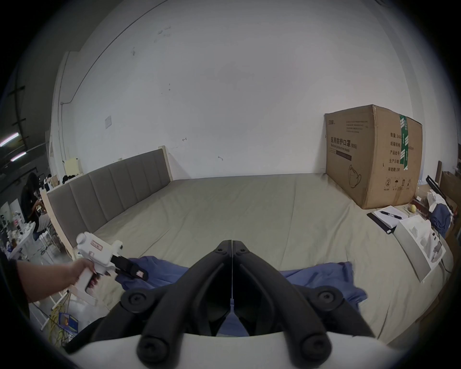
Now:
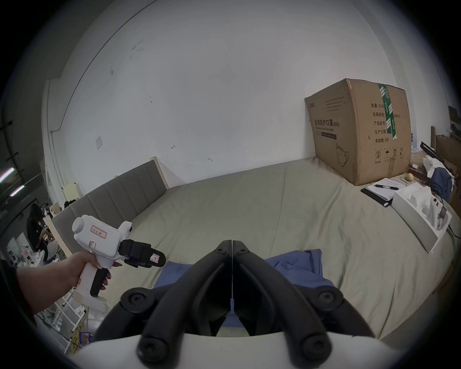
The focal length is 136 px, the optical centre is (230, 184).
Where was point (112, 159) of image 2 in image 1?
[119, 141]
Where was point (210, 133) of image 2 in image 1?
[225, 132]
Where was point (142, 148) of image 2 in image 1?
[152, 135]
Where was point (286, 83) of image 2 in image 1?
[309, 95]
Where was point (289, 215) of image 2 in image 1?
[299, 229]
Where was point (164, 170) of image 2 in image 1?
[170, 161]
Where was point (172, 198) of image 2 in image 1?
[176, 191]
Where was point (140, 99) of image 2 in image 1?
[159, 85]
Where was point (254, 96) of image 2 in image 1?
[276, 103]
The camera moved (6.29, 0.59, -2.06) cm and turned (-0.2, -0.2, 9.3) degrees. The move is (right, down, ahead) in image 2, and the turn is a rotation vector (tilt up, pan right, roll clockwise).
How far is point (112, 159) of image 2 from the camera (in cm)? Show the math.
Match in image 1: (119, 141)
Lens distortion: too large to triangulate
Depth by eye ~ 148.6 cm
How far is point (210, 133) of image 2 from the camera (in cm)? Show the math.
Match in image 1: (225, 132)
Lens distortion: small
Corrected for the turn = (225, 132) rotated by (0.2, 0.2, -9.3) degrees = (217, 133)
Disparity in x = 217 - 210 = 7 px, too small to triangulate
Depth by eye ~ 112.6 cm
